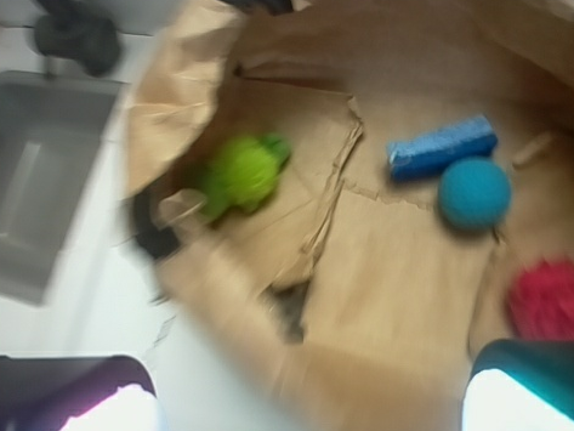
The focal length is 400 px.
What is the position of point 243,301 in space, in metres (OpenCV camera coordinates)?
(-0.014, 0.028, 0.128)

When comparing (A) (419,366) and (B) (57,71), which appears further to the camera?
(B) (57,71)

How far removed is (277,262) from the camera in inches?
10.13

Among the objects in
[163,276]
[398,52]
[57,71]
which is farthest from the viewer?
[57,71]

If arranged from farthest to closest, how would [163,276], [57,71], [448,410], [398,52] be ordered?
[57,71]
[398,52]
[448,410]
[163,276]

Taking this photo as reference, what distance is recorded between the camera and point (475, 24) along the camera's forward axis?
231mm

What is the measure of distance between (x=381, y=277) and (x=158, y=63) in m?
0.172

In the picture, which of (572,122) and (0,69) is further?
(0,69)

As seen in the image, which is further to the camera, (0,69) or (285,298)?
(0,69)

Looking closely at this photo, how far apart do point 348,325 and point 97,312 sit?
16.5cm

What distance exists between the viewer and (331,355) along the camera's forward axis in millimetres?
236

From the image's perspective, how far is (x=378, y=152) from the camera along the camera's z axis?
272 mm

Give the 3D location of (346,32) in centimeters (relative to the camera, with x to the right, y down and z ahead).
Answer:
(3.8, -11.8, 26.0)

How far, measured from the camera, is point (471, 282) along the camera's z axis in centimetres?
24.1

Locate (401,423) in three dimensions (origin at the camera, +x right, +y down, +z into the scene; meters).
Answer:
(0.066, 0.119, 0.220)

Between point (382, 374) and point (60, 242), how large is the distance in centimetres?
25.3

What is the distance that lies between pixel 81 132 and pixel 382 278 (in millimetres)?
262

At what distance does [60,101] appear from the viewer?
1.093ft

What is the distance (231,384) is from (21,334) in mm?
164

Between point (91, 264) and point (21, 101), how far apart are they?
17.6 centimetres

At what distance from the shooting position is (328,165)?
270 mm

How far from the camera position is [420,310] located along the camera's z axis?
0.788 feet

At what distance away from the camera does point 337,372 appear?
8.99 inches
